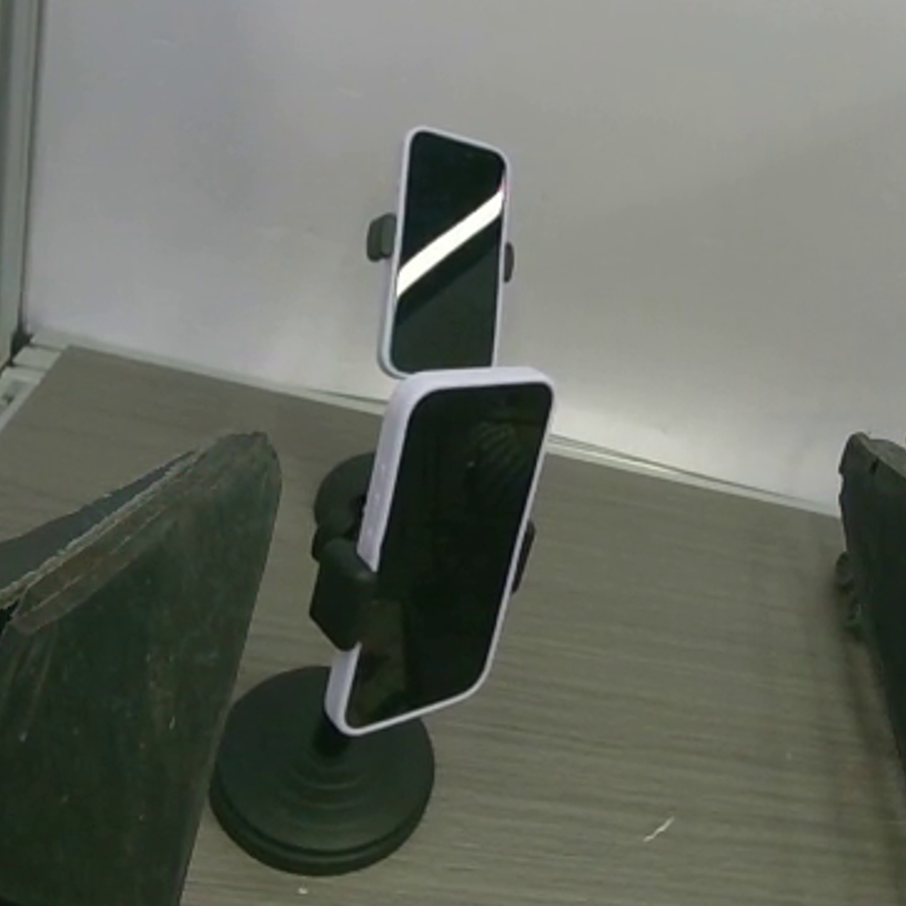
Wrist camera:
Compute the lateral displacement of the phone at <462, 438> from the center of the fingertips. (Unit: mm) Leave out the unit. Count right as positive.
-38
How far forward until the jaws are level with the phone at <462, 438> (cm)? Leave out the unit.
11.9
